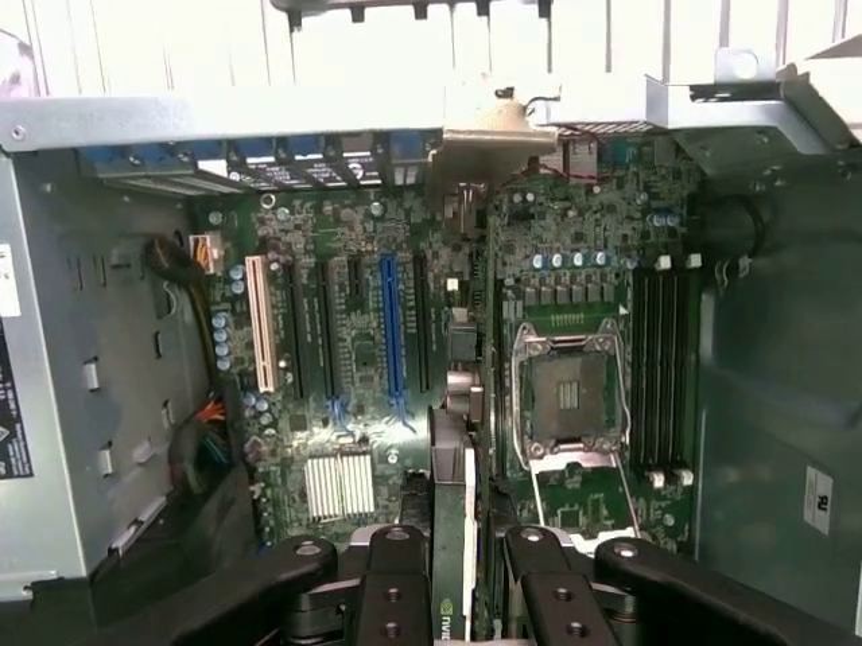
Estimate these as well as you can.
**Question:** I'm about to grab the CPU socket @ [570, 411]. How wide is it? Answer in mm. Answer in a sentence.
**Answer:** Measured across, the CPU socket @ [570, 411] comes to 78 mm.

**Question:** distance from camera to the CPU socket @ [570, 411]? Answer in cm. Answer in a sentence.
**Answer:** From where the picture was taken, the CPU socket @ [570, 411] is about 36.0 cm away.

